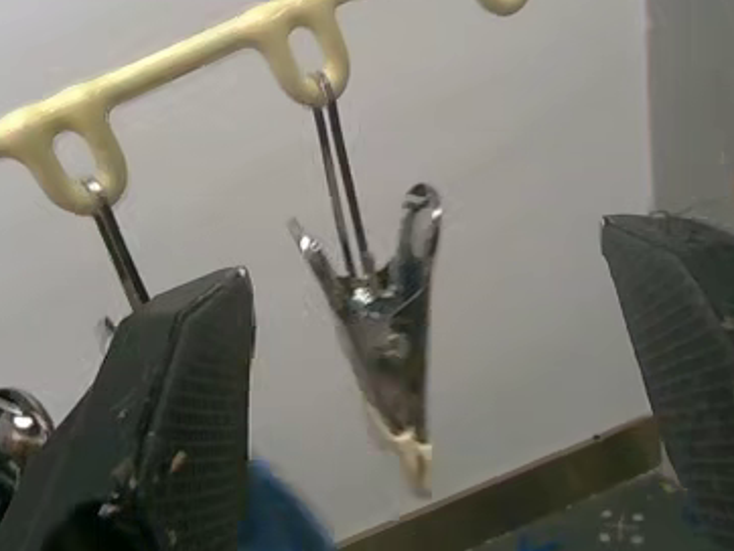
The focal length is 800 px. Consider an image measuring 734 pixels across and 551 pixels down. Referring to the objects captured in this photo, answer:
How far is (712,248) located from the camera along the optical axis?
83 mm

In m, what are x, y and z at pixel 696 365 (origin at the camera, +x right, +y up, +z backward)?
(0.032, -0.009, -0.078)

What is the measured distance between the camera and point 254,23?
126mm

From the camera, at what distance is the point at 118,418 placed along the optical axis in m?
0.071

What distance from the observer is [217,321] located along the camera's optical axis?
0.309 feet

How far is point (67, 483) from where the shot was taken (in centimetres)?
6.6

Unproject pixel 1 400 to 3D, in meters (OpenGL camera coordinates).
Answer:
(-0.072, -0.024, -0.158)

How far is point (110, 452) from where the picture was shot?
0.068 metres

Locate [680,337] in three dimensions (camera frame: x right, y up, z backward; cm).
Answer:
(3.2, -0.6, -8.2)

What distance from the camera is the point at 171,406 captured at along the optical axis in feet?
0.241

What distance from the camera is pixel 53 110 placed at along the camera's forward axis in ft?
0.331

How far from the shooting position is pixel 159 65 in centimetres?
11.5
